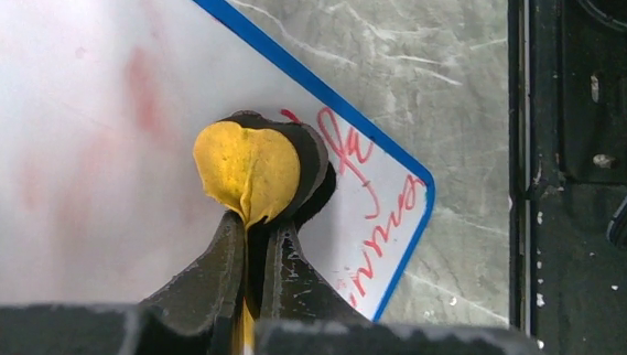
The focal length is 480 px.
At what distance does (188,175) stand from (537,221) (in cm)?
17.3

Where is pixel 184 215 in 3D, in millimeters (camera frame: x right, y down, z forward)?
(-40, 12, 145)

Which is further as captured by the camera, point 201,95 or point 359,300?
point 359,300

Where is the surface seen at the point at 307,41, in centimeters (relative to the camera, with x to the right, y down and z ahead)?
(-0.3, -7.7, 26.6)

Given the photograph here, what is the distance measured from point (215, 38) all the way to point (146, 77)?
23 millimetres

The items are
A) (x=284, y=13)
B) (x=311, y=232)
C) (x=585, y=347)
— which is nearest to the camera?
(x=311, y=232)

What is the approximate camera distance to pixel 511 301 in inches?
9.17

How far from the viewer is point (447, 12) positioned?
9.98 inches

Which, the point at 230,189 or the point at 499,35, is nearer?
the point at 230,189

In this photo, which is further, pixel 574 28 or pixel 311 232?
pixel 574 28

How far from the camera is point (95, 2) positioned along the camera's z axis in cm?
11.0

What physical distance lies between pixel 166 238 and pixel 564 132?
19.1 cm

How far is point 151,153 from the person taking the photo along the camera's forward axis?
131mm

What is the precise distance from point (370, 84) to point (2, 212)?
7.50 inches

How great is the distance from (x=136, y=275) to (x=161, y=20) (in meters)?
0.07

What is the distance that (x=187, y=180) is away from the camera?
141mm

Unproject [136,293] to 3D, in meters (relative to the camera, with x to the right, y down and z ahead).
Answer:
(-0.054, 0.036, 0.143)

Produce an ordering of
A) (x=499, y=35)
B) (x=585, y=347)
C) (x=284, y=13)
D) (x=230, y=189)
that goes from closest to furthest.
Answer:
(x=230, y=189)
(x=585, y=347)
(x=499, y=35)
(x=284, y=13)

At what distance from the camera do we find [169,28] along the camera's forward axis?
124mm

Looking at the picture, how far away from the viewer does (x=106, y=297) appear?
135 mm

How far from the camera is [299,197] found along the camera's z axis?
0.13 metres

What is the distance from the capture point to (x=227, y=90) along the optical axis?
0.14 meters

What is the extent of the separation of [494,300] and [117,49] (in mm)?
202
